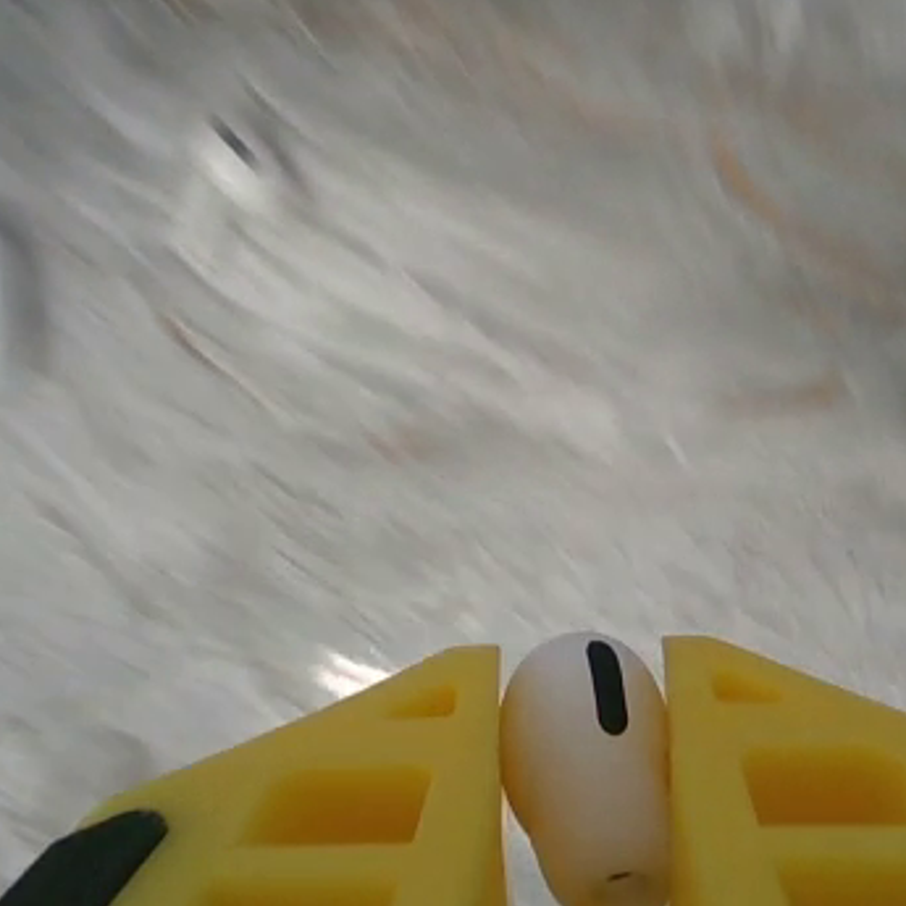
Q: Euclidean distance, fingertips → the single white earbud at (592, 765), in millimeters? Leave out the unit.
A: 10
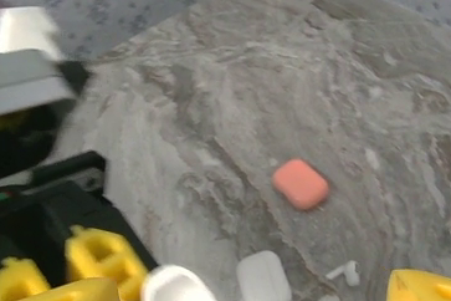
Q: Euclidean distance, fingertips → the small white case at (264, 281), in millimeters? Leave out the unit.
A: 379
